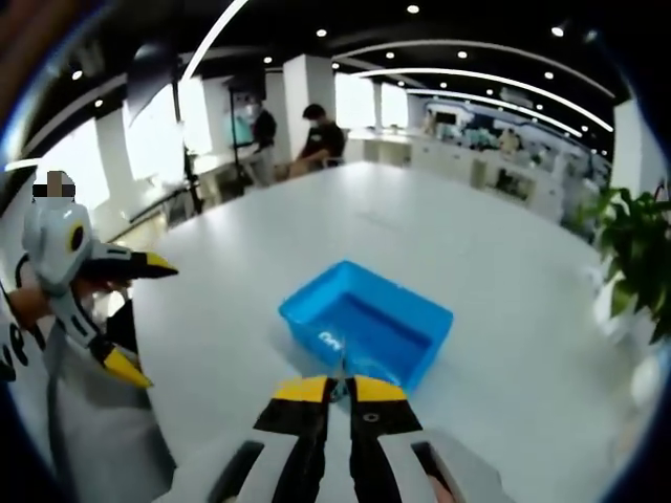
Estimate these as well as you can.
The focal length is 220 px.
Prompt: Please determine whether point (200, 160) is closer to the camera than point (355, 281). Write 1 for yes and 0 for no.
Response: 0

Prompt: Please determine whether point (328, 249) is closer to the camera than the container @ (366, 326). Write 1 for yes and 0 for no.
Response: 0

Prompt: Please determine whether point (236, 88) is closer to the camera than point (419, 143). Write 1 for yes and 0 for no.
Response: 1

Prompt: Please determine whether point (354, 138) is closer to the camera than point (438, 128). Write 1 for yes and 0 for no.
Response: 1

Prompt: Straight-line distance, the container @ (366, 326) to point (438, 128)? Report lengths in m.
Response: 5.12 m

